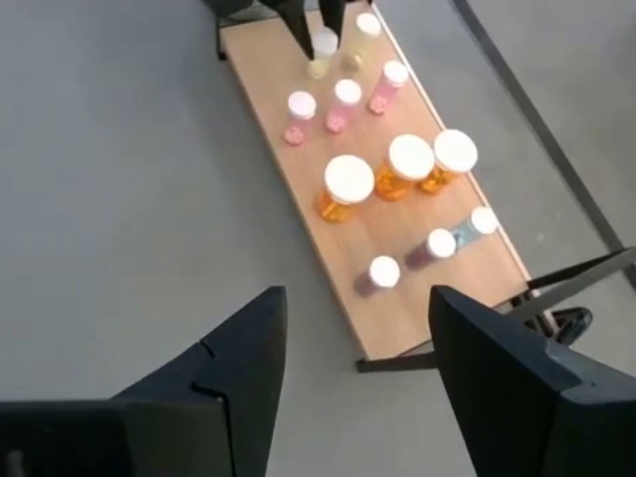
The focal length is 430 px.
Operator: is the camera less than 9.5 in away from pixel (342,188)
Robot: No
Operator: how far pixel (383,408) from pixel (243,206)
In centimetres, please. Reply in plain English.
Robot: Pixel (383,408) and pixel (243,206) sit about 25.6 cm from each other.
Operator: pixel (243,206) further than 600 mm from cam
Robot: No
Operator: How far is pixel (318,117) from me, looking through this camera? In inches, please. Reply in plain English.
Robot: Along the camera's viewing axis, pixel (318,117) is 18.5 in out.
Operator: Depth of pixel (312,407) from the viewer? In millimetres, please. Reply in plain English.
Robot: The distance between the lens and pixel (312,407) is 415 mm.
